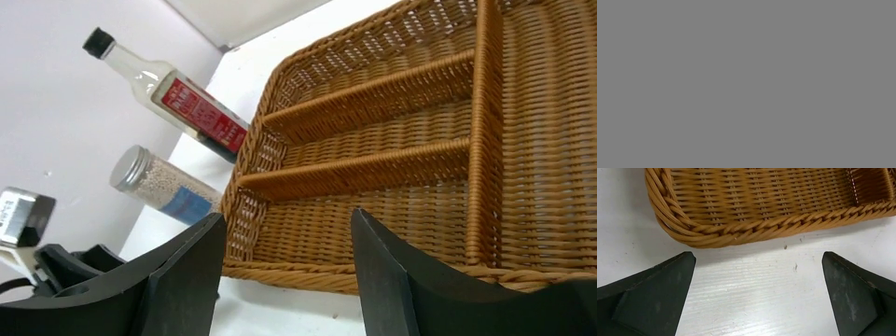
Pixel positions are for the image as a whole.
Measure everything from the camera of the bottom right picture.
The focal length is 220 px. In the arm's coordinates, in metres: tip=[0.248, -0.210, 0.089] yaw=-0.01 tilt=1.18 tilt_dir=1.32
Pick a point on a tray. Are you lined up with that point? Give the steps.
Tray: pixel (701, 232)
Where the gripper would land, going straight down: (719, 265)
Error right in the picture: about -0.035 m
Error up in the picture: about 0.016 m
Picture right, in the arm's axes = (cos(yaw), sin(yaw)) = (cos(-0.01), sin(-0.01)) = (1.000, -0.010)
Picture up, in the arm's axes = (-sin(yaw), cos(yaw)) = (0.010, 1.000)
Move = error right * picture right + error up * picture up = -0.035 * (1.000, -0.010) + 0.016 * (0.010, 1.000) = (-0.035, 0.016) m
New position = tip + move = (0.248, -0.210) + (-0.035, 0.016) = (0.213, -0.194) m
Distance to move = sqrt((-0.035)^2 + 0.016^2) = 0.038 m
Lined up (within 0.02 m)? 0.038 >= 0.02, so no
